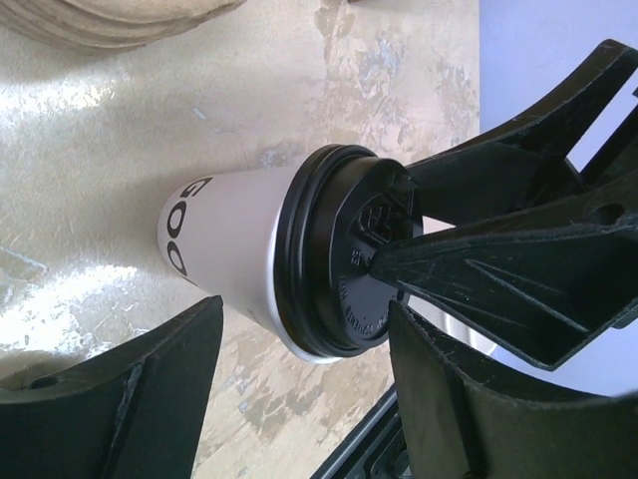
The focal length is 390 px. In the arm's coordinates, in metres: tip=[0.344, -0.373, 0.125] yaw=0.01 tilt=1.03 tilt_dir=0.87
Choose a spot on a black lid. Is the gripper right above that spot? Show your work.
Black lid: at (344, 209)
Going straight down, the gripper lands at: (303, 306)
Error right in the picture: about 0.003 m
Error up in the picture: about 0.037 m
Picture right, in the arm's axes = (cos(yaw), sin(yaw)) = (cos(0.01), sin(0.01)) = (1.000, 0.010)
Picture up, in the arm's axes = (-sin(yaw), cos(yaw)) = (-0.010, 1.000)
Move = error right * picture right + error up * picture up = 0.003 * (1.000, 0.010) + 0.037 * (-0.010, 1.000) = (0.003, 0.037) m
New position = tip + move = (0.344, -0.373) + (0.003, 0.037) = (0.347, -0.336) m
Distance to move = sqrt(0.003^2 + 0.037^2) = 0.037 m
Lined up (within 0.02 m)? 0.037 >= 0.02, so no
